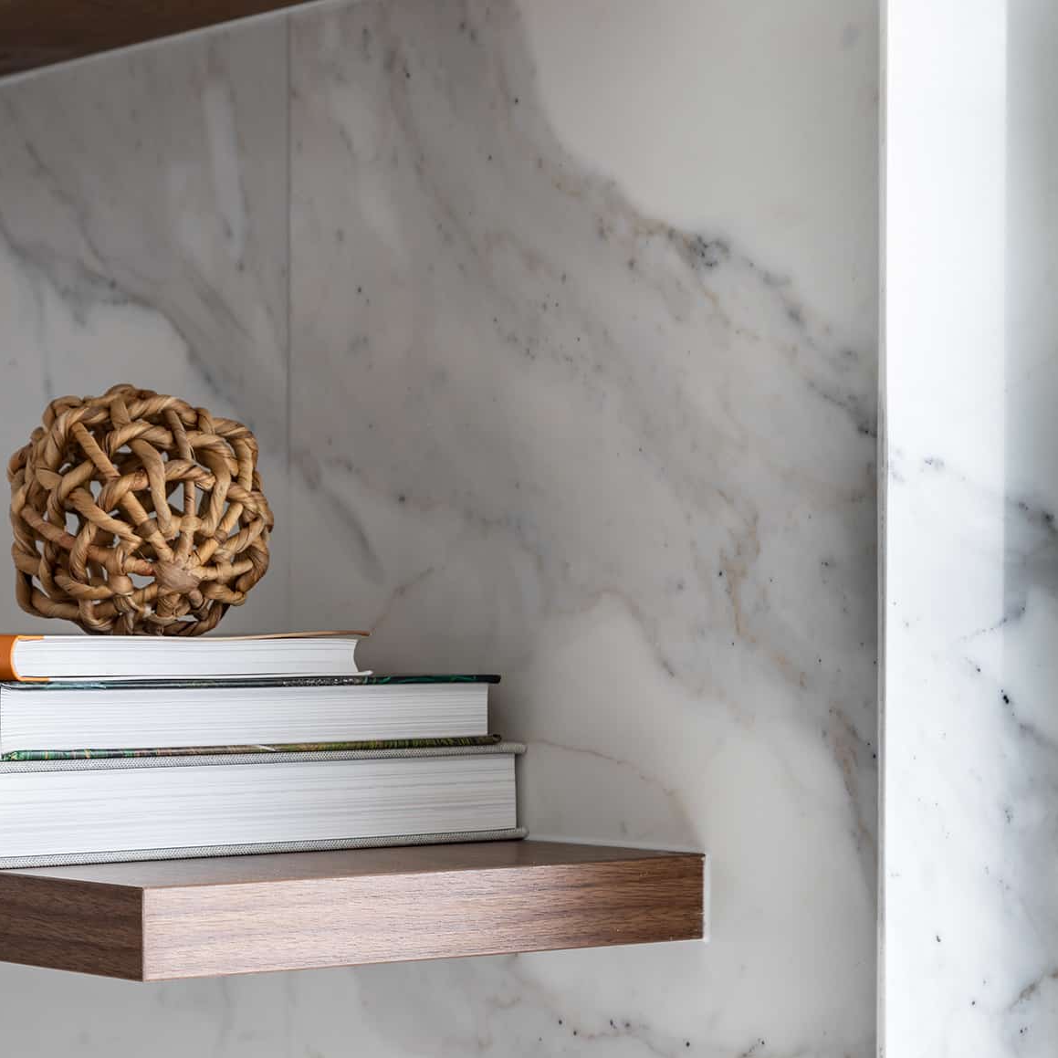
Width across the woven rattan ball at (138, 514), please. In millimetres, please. 111 millimetres
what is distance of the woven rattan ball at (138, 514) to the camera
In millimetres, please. 1122 millimetres
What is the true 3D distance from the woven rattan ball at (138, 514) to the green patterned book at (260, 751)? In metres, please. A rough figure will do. 0.11 metres
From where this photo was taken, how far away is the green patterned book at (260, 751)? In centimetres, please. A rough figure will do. 111 centimetres
